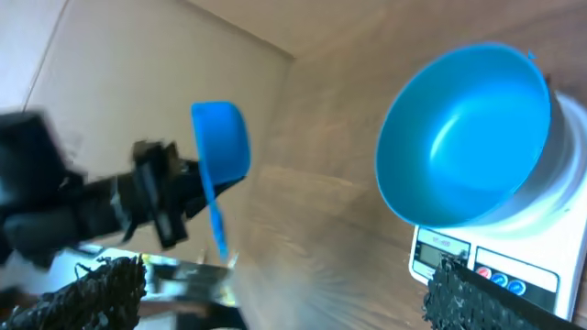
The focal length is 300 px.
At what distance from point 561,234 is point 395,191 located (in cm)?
13.3

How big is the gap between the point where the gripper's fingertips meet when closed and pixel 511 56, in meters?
0.236

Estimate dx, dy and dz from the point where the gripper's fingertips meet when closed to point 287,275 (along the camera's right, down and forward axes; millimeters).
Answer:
(-7, 205, 543)

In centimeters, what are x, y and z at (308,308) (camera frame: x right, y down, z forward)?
(3.2, 26.3, 53.9)

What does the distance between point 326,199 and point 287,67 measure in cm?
58.2

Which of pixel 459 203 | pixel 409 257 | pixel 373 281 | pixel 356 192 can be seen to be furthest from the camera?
pixel 356 192

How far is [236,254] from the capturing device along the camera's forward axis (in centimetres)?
97.0

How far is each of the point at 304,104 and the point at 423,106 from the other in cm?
48.3

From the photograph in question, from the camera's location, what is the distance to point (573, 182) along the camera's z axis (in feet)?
0.744

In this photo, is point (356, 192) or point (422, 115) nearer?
point (422, 115)

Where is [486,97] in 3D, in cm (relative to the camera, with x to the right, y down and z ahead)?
(18.7, -6.3, 28.3)

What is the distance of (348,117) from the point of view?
1.924ft

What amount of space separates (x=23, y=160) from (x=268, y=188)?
66.7 cm

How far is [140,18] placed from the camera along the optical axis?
812 mm

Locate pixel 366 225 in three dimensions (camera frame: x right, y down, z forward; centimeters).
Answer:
(11.7, 9.5, 46.1)

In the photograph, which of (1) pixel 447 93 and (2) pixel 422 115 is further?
(2) pixel 422 115

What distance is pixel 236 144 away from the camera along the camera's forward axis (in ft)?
0.926

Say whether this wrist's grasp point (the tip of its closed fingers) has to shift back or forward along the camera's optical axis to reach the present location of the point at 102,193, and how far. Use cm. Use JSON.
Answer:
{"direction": "forward", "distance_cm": 16.4}

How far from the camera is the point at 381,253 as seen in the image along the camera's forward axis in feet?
1.375

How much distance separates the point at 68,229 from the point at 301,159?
52.8 cm

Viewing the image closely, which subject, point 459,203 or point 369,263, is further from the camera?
point 369,263

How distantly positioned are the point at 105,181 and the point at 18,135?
0.071 m

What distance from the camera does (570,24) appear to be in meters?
0.281

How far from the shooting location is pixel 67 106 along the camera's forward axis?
2.603ft

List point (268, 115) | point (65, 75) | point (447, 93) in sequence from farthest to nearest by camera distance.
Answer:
point (268, 115) > point (65, 75) > point (447, 93)

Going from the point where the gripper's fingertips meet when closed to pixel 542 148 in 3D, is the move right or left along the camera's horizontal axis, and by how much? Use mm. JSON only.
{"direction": "right", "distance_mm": 157}

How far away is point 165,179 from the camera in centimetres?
26.8
